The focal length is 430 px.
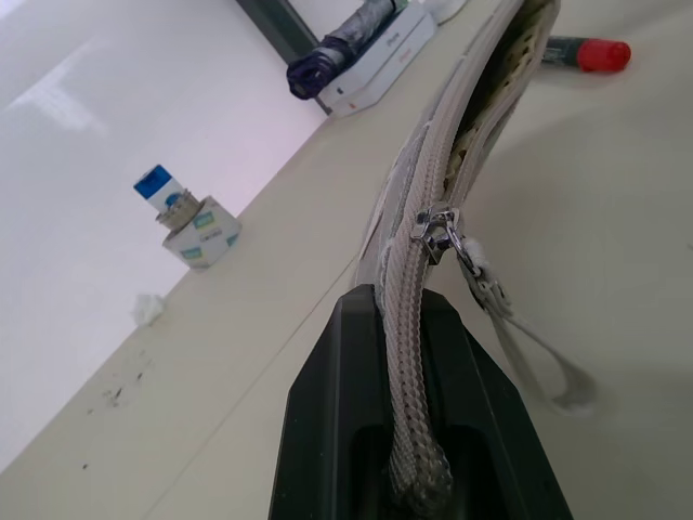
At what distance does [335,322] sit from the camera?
0.244 ft

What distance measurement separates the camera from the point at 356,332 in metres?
0.071

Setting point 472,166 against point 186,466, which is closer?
point 472,166

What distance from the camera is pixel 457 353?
0.221ft

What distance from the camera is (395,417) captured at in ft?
0.203

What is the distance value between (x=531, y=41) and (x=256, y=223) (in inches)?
18.38

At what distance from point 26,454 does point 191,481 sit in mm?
401

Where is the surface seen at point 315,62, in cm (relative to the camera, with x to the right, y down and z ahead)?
(-3.8, -25.3, 53.3)

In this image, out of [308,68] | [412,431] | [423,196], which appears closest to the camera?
[412,431]

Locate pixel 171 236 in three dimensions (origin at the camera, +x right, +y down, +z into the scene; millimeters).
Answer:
(-219, -34, 536)

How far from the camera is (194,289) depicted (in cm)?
52.7

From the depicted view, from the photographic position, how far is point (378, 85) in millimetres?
558

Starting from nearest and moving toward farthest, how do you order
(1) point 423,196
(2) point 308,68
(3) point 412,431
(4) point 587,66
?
(3) point 412,431 → (1) point 423,196 → (4) point 587,66 → (2) point 308,68

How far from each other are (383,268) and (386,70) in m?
0.552

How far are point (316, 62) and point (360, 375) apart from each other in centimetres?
54.2

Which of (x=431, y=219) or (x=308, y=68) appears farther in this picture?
(x=308, y=68)

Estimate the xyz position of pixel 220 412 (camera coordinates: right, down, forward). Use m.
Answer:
(-0.087, 0.103, 0.295)

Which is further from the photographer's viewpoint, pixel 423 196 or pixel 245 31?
pixel 245 31

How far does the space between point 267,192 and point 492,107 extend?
0.534m

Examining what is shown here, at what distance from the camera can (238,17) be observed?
0.688 metres

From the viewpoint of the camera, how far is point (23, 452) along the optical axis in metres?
0.531

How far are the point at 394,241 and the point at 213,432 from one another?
0.254 metres

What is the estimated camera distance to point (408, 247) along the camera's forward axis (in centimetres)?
7.8
